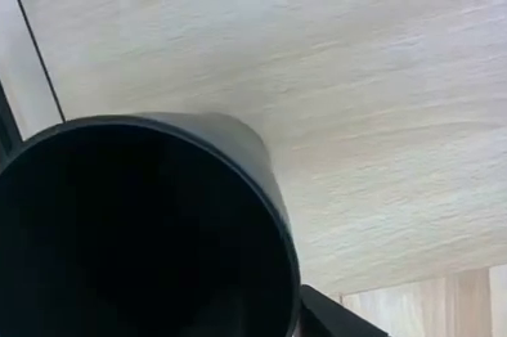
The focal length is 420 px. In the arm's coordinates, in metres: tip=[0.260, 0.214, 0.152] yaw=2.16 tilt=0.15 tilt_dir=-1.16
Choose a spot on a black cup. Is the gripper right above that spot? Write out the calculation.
Black cup: at (144, 261)
Going straight down, the gripper lands at: (292, 192)
Error right in the image: about -0.056 m
Error up in the image: about -0.013 m
Image right, in the arm's axes = (cos(yaw), sin(yaw)) = (cos(2.16), sin(2.16)) = (-0.556, 0.831)
Image up, in the arm's axes = (-sin(yaw), cos(yaw)) = (-0.831, -0.556)
Move = error right * image right + error up * image up = -0.056 * (-0.556, 0.831) + (-0.013) * (-0.831, -0.556) = (0.042, -0.039) m
Target = tip + move = (0.260, 0.214) + (0.042, -0.039) = (0.302, 0.175) m
Distance to move = sqrt(0.042^2 + (-0.039)^2) = 0.057 m
Lined up (within 0.02 m)? 0.057 >= 0.02, so no
